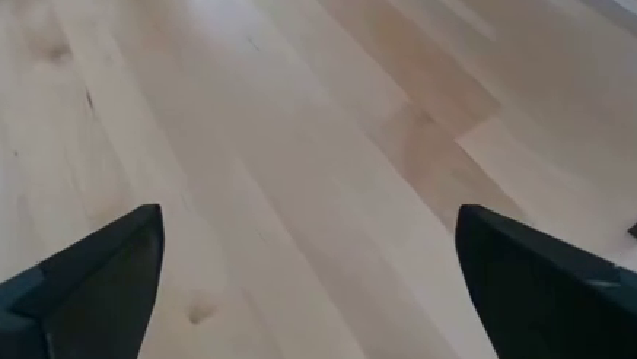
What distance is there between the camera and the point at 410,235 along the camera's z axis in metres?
0.342

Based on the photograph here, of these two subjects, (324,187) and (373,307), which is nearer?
(373,307)

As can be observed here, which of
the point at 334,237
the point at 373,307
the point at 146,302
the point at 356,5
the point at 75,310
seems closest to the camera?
the point at 75,310

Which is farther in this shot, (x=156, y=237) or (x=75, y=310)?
(x=156, y=237)

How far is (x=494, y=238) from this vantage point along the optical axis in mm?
98

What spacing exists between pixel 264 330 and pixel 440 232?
0.454ft

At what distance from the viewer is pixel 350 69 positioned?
1.343ft

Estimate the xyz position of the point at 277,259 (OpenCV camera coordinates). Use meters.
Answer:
(-0.031, 0.058, 0.350)

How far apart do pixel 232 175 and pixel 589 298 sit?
329mm

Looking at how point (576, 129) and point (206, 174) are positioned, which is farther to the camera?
point (206, 174)

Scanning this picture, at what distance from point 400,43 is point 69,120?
1.054 ft

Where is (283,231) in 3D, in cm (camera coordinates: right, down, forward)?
(-2.7, 3.8, 35.9)

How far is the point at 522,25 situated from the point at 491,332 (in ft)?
1.175

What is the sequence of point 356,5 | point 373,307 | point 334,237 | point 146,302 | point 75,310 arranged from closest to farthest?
point 75,310, point 146,302, point 373,307, point 334,237, point 356,5

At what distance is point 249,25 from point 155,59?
101mm

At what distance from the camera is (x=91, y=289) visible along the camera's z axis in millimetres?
67

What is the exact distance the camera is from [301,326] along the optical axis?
328mm

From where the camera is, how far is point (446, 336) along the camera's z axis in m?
0.312

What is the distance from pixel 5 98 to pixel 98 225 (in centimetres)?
21.2

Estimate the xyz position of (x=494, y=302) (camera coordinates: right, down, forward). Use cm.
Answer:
(3.5, 2.4, 10.0)

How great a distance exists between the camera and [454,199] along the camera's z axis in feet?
1.139

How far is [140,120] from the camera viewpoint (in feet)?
1.400

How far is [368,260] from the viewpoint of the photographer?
1.113 feet
